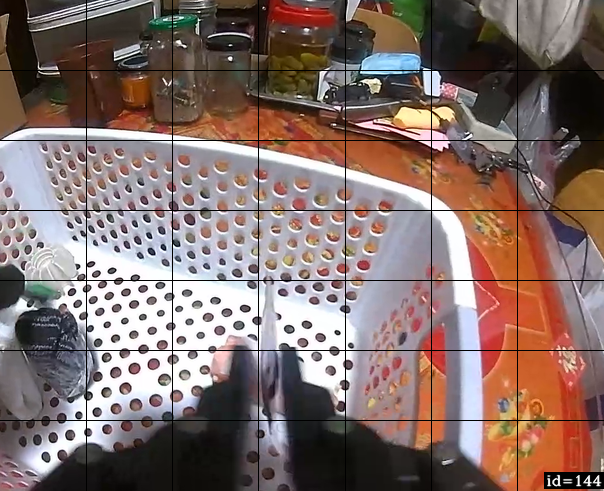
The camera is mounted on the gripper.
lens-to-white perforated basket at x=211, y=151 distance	7.1 inches
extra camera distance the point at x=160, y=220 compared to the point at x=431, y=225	2.2 inches
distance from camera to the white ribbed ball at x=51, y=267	8.5 inches
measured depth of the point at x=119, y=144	7.3 inches
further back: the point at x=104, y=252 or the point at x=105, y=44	the point at x=105, y=44
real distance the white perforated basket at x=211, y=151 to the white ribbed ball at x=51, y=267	6.3 inches
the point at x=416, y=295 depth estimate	6.8 inches
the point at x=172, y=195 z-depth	8.2 inches
